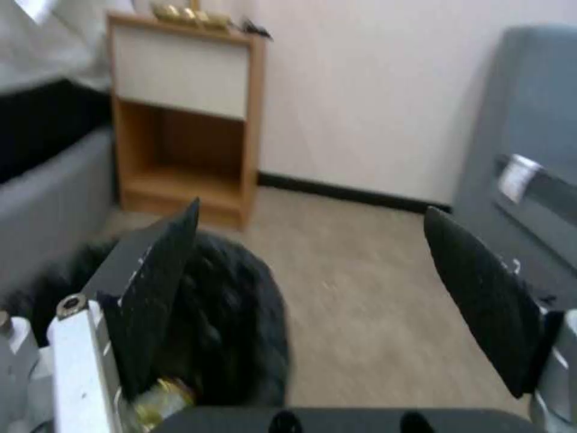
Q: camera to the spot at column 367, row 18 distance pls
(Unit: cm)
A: 107.1 cm
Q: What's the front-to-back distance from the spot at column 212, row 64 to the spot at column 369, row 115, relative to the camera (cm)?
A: 36.9 cm
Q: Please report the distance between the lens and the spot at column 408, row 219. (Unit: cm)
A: 117.0 cm
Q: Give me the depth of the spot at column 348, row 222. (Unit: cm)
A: 107.9 cm
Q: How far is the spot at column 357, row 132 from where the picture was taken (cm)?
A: 118.8 cm
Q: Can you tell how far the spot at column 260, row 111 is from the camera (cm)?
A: 113.4 cm
